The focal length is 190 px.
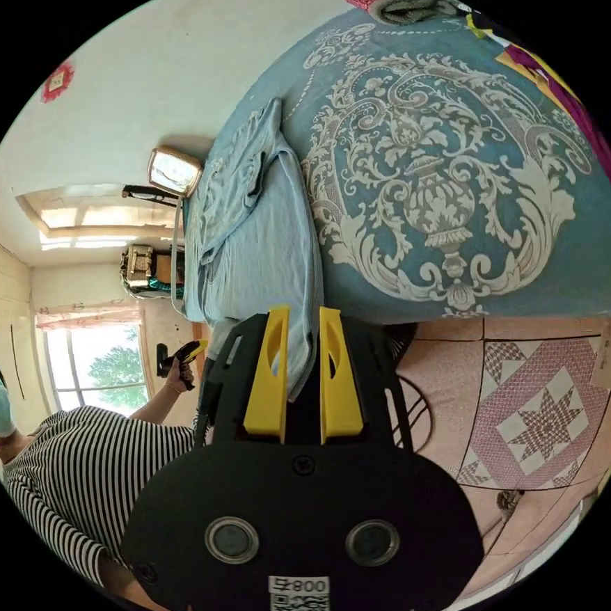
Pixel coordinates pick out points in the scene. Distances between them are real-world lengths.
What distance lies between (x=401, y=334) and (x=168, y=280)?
139.29 inches

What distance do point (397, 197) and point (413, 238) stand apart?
0.213 ft

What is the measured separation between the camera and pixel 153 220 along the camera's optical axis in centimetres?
212.8

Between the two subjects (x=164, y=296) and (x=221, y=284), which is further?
(x=164, y=296)

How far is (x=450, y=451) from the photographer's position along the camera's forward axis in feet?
2.030

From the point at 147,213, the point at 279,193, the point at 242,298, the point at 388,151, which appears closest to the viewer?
the point at 388,151

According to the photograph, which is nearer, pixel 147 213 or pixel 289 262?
pixel 289 262

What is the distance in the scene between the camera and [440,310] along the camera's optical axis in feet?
0.742

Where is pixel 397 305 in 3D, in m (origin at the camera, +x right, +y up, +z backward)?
(0.132, 0.001, -0.263)

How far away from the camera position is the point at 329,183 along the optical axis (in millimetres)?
320

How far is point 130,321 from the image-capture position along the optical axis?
2.919 m

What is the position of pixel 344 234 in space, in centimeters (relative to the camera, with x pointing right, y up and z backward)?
(6.2, 11.1, -29.3)

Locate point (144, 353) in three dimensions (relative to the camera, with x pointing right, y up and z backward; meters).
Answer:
(-3.272, -0.937, -3.065)

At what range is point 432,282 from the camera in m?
0.204

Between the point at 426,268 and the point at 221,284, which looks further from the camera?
the point at 221,284

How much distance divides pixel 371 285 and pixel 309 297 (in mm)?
95

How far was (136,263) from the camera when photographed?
2390 mm

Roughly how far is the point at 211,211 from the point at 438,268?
1008 mm

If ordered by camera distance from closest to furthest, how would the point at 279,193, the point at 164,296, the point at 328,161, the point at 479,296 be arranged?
the point at 479,296
the point at 328,161
the point at 279,193
the point at 164,296

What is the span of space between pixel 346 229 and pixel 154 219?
303.7 centimetres

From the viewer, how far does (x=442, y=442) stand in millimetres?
663

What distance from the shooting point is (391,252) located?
0.772 feet

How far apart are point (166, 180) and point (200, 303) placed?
49.21 inches
